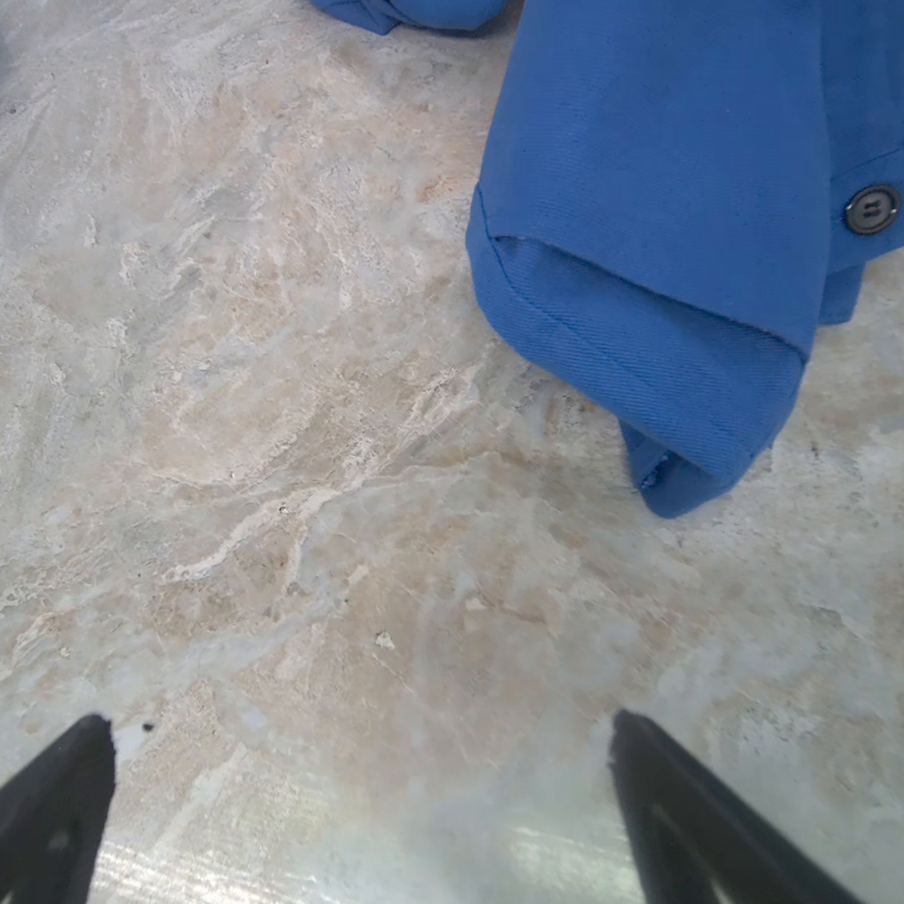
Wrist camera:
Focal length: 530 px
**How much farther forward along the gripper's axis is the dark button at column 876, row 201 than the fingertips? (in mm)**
192 millimetres

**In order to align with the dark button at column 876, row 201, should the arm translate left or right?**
right

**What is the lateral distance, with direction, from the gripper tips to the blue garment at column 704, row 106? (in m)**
right 0.125 metres

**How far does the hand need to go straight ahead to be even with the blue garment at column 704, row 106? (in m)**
0.163 metres

